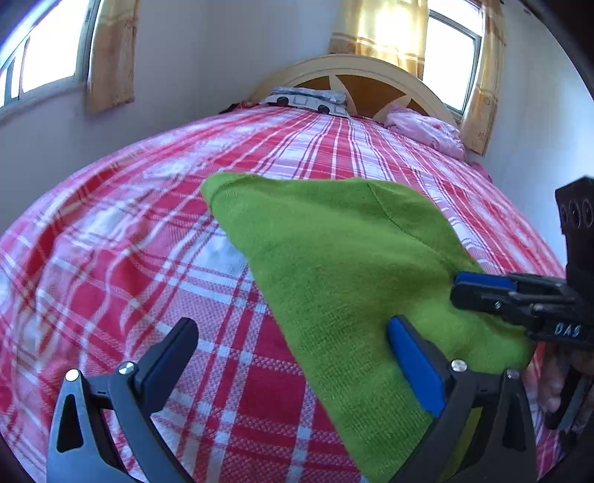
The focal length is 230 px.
Question: Estimate the camera's range to the green knitted garment at 334,260. Roughly is fine. Tell me briefly.
Answer: Roughly 0.12 meters.

Question: Judging by depth only, is the red plaid bed at 111,260 nearer to the viewer than the curved headboard at 353,67? (yes/no)
Answer: yes

Question: please estimate depth for the patterned pillow at 308,99
Roughly is fine. Tell me briefly.
Answer: 1.22 meters or so.

